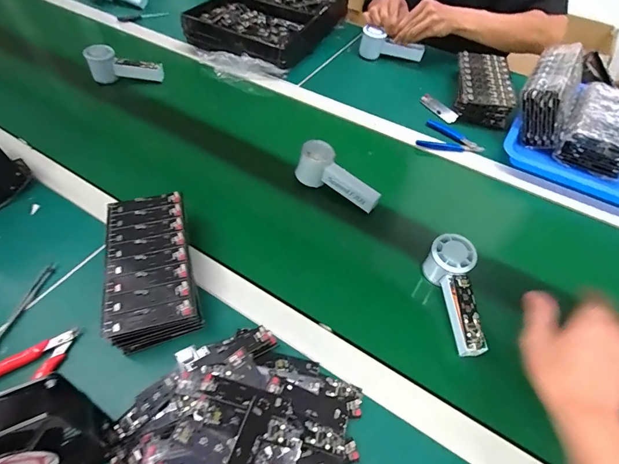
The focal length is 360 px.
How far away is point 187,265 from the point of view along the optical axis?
440 millimetres

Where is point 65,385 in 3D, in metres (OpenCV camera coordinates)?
(-0.209, 0.131, 0.304)

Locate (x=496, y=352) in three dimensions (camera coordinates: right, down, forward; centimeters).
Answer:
(27.6, 17.8, 52.3)

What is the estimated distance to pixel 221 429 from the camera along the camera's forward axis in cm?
32.8

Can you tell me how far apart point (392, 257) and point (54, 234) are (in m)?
0.615

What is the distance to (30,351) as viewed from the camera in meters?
0.418

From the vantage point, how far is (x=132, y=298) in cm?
41.2

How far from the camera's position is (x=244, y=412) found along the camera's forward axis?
1.122 feet

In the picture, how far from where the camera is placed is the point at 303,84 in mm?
831

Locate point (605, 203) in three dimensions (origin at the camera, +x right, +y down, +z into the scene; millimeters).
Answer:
(519, -49, 624)

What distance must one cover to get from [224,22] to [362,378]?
0.855 metres

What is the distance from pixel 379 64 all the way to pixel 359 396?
2.573 ft

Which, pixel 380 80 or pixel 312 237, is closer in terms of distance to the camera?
pixel 312 237

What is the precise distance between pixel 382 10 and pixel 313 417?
2.785 feet

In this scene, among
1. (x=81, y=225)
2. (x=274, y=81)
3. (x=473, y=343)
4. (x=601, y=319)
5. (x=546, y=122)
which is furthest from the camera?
(x=274, y=81)

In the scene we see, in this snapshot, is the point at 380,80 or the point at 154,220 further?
the point at 380,80

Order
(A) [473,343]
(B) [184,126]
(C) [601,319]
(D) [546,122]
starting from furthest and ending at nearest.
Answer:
(B) [184,126] > (D) [546,122] > (A) [473,343] > (C) [601,319]

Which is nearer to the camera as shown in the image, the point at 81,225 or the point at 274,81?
the point at 81,225

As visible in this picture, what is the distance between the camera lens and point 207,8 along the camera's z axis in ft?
2.967

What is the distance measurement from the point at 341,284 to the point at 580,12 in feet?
7.336

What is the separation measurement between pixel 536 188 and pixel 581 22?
1.788 m

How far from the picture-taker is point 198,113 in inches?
40.69

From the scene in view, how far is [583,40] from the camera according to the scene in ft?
5.908
